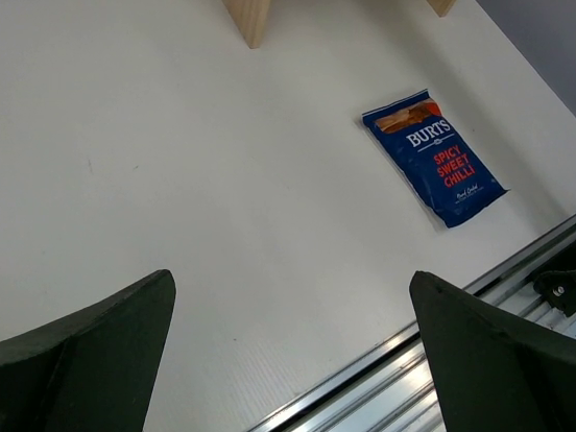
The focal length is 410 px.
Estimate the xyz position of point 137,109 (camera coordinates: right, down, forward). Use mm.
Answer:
(-179, -127, 491)

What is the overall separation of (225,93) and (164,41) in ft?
0.37

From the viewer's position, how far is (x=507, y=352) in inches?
3.15

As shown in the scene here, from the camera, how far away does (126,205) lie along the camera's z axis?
436 mm

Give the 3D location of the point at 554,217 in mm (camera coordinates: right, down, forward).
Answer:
(396, 2, 587)

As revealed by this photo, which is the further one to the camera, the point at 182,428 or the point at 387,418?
the point at 387,418

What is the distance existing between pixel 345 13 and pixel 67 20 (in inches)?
16.15

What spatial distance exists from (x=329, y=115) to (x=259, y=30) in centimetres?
14.8

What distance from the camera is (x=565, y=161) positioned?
2.130ft

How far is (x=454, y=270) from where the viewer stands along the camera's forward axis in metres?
0.50

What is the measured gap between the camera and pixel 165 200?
0.45 metres

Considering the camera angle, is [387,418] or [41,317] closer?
[41,317]

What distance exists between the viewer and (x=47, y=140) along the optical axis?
447 millimetres

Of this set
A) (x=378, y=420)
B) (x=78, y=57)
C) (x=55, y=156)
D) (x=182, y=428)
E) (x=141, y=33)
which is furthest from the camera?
(x=141, y=33)

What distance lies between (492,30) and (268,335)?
711 mm

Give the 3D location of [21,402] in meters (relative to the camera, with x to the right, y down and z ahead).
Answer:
(-0.044, 0.031, 0.067)

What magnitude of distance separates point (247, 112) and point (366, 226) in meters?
0.21

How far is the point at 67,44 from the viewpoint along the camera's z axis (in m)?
0.51

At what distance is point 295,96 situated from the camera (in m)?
0.56

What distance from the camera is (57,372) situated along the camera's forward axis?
0.08 meters

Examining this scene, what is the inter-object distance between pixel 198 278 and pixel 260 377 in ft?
0.38

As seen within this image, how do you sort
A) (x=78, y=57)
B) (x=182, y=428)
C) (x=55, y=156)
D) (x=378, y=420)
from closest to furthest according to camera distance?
(x=182, y=428), (x=378, y=420), (x=55, y=156), (x=78, y=57)
